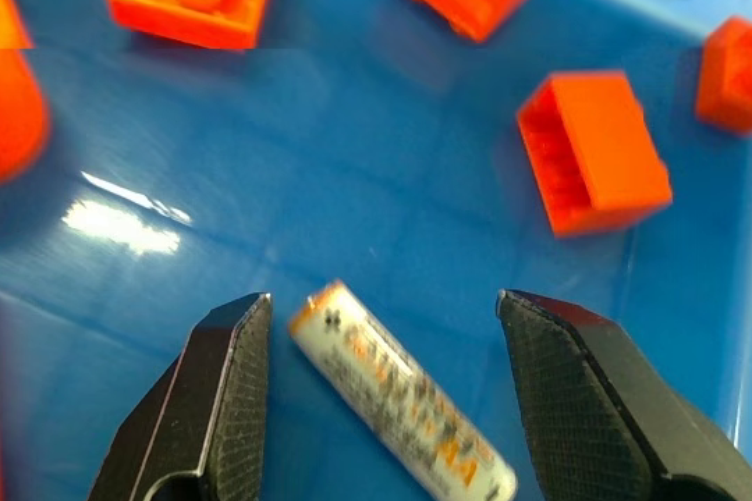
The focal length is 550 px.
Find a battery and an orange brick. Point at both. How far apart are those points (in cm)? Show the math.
Battery: at (387, 388), depth ≈ 9.9 cm
Orange brick: at (602, 176), depth ≈ 11.4 cm
Difference across the image ≈ 6.3 cm
Depth difference = 11.4 − 9.9 = 1.5 cm
Total distance = √(difference across the image² + depth difference²) = √(6.3² + 1.5²) = 6.5 cm
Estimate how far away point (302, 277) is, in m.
0.114
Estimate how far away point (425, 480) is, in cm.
9.8
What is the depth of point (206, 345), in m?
0.078
